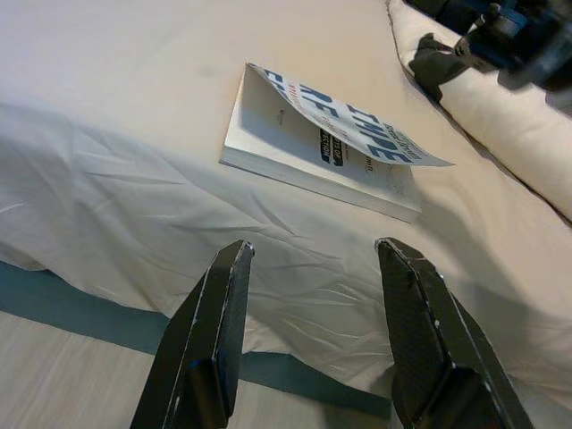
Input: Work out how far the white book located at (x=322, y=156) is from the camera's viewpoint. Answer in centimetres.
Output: 32 cm.
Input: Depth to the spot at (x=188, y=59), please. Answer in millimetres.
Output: 376 mm.
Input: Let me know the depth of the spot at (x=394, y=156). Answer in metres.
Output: 0.32 m.
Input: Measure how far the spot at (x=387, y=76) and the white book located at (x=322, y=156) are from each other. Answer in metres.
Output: 0.30 m.
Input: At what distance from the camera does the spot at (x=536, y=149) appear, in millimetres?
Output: 485 mm.
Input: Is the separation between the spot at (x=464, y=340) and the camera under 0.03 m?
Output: No.
